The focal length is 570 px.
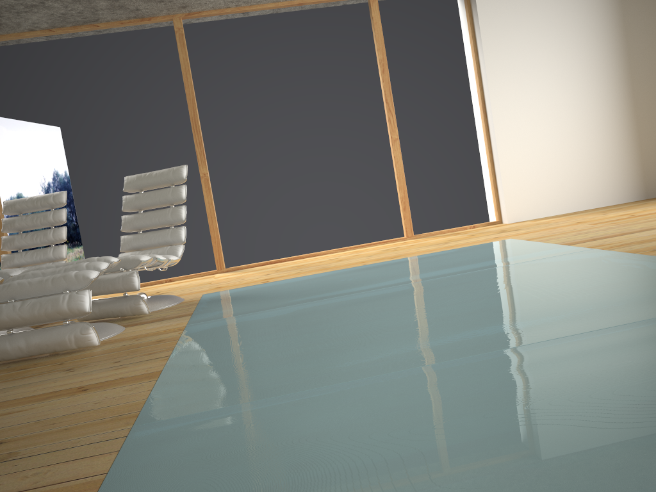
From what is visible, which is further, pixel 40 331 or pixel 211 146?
pixel 211 146

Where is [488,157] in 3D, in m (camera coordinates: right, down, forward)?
(1.63, -0.72, 5.76)

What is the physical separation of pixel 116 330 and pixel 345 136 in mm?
3103

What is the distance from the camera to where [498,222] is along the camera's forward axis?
5.78 meters

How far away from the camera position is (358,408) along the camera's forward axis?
1.52m

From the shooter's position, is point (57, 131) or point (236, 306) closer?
point (236, 306)

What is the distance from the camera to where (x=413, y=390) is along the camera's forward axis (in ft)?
5.19

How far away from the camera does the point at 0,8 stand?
451 centimetres

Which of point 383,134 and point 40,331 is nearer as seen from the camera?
point 40,331

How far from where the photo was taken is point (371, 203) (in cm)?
561

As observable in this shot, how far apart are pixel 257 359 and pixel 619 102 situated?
516 centimetres

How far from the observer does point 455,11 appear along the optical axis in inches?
222

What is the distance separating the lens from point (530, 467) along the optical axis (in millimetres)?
1086

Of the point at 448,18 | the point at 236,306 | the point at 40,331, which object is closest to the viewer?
the point at 40,331

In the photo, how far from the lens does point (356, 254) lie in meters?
5.18

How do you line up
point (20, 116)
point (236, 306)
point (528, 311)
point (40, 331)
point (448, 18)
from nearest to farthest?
point (528, 311), point (40, 331), point (236, 306), point (20, 116), point (448, 18)

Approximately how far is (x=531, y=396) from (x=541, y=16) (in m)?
5.16

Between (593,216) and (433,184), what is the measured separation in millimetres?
1492

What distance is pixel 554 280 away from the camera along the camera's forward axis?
2.71 meters

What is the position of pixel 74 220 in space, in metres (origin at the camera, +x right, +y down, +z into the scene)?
(-2.33, -0.08, 5.23)

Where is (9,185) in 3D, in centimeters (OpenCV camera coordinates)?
(-289, -39, 515)

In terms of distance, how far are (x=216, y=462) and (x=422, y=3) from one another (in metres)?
5.23

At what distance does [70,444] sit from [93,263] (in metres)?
1.65
